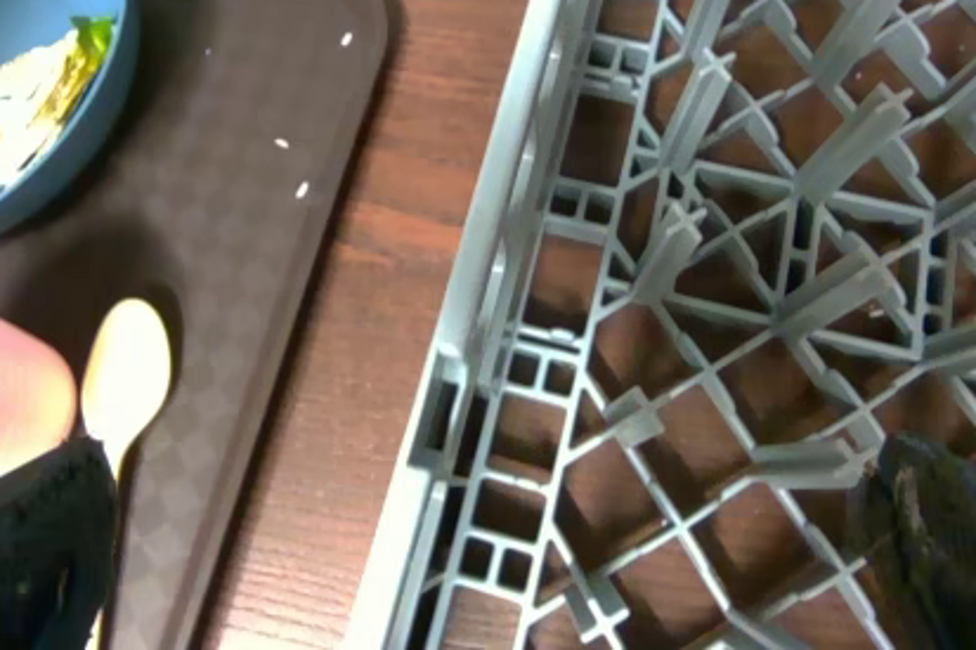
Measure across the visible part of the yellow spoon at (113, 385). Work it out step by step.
Actual span ≈ 3.2 cm
Endpoints: (85, 376), (162, 401)
Apparent span = √((162 − 85)² + (401 − 376)²) = 81 px
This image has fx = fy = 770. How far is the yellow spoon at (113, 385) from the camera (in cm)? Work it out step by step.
Distance = focal length × actual span ÷ apparent span = 770 × 3.2 ÷ 81 = 30.4 cm
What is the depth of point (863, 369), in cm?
27.7
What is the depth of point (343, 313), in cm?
30.9
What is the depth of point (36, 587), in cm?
7.7
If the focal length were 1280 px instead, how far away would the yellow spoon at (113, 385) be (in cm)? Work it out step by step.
Distance = focal length × actual span ÷ apparent span = 1280 × 3.2 ÷ 81 = 50.6 cm
